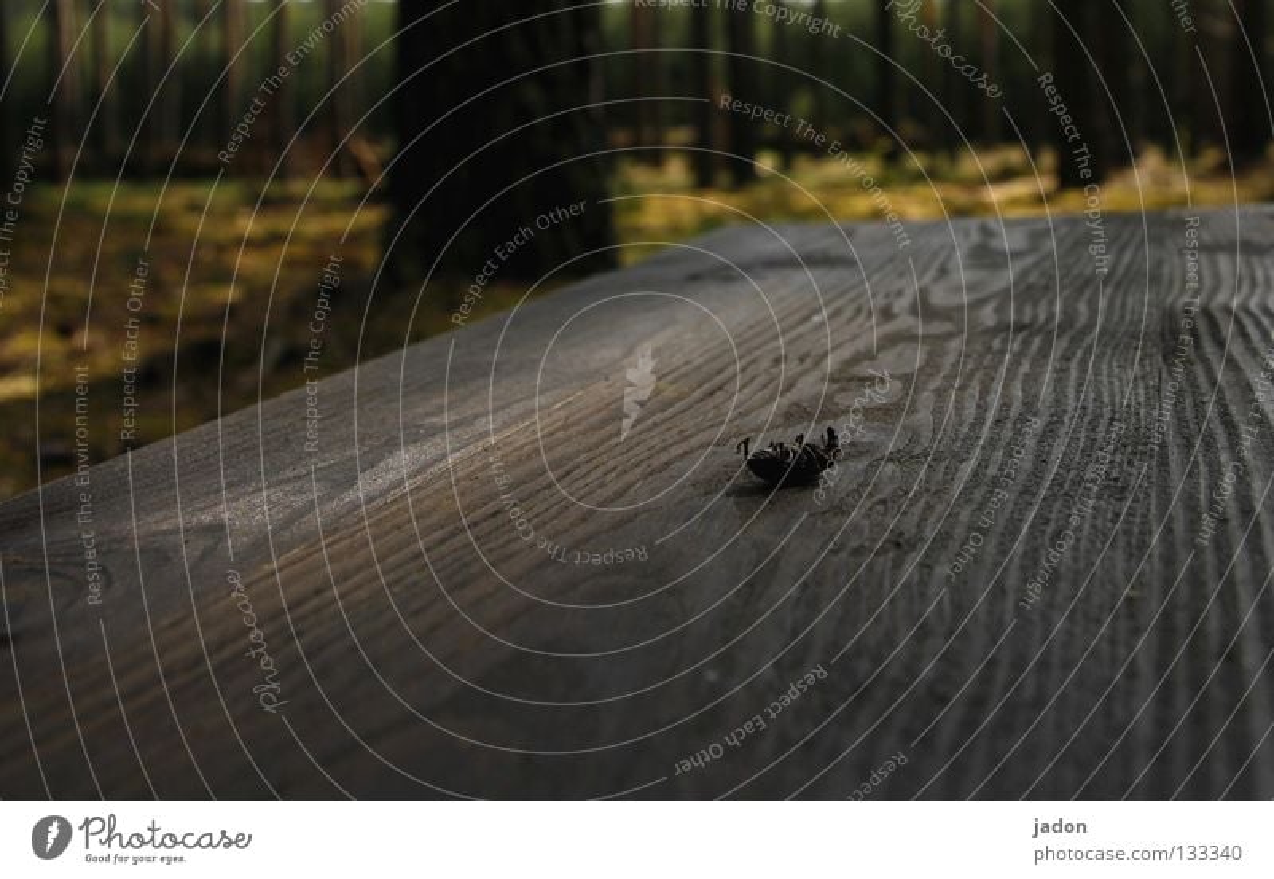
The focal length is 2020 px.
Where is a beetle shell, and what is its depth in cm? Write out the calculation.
Position in the image: (789, 465)
Edge pixels: (747, 467), (830, 465)
Size in pixels = √((830 − 747)² + (467 − 465)²) = 83 px
True size ≈ 1.8 cm
Depth = focal length × true size ÷ size in pixels = 2020 × 1.8 ÷ 83 = 43.8 cm
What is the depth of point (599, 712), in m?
0.350
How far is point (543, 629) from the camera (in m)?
0.373
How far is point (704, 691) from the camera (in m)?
0.353
